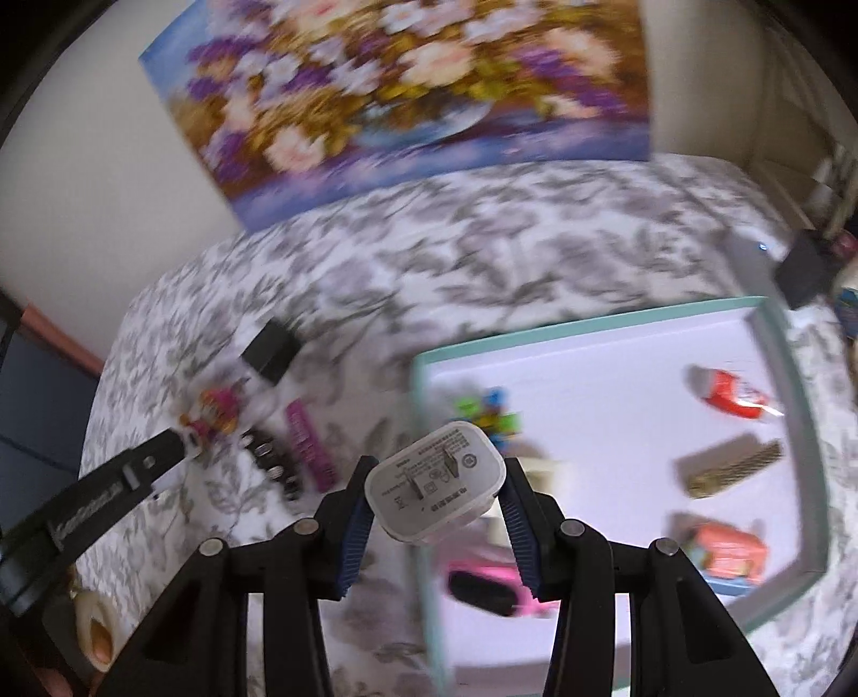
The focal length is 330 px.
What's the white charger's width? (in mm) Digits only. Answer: 43
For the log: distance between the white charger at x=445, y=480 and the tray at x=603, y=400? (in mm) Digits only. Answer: 147
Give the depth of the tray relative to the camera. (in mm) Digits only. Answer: 197
